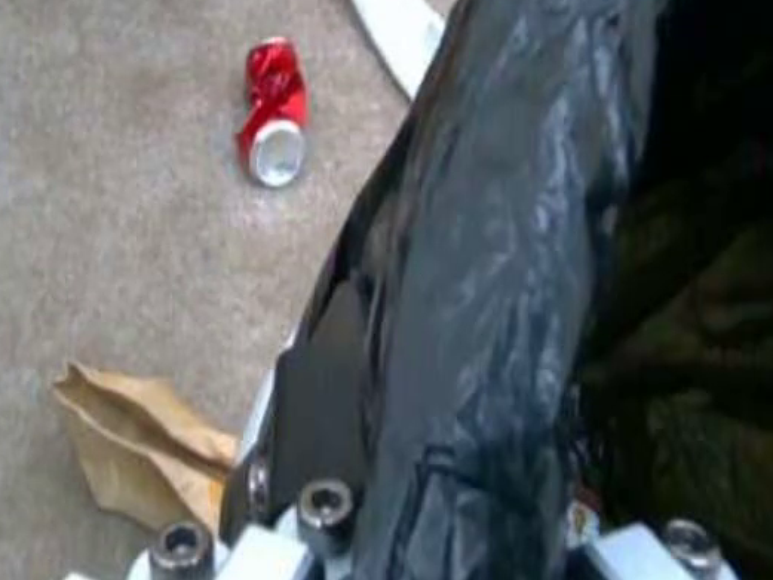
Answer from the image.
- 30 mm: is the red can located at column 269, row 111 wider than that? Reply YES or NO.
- YES
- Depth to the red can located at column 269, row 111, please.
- About 68.1 cm
